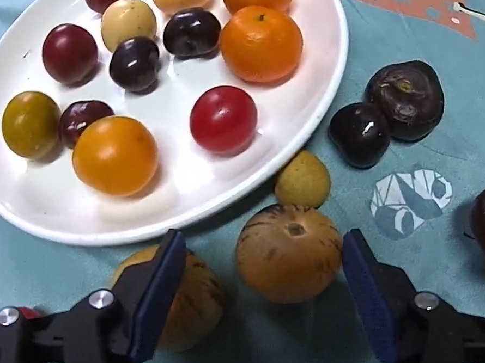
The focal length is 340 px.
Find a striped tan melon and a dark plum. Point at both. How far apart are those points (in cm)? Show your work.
Striped tan melon: at (289, 256), depth ≈ 11.1 cm
Dark plum: at (359, 135), depth ≈ 15.1 cm
Offset across the image ≈ 5.7 cm
Depth offset = 15.1 − 11.1 = 4.0 cm
Distance = √(offset across the image² + depth offset²) = √(5.7² + 4.0²) = 7.0 cm
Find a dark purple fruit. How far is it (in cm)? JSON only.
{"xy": [407, 101], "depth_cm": 16.0}
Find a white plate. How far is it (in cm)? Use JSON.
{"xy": [332, 60], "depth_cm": 16.1}
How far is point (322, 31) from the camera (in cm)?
18.4
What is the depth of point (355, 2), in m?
0.23
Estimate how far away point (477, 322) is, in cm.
6.6
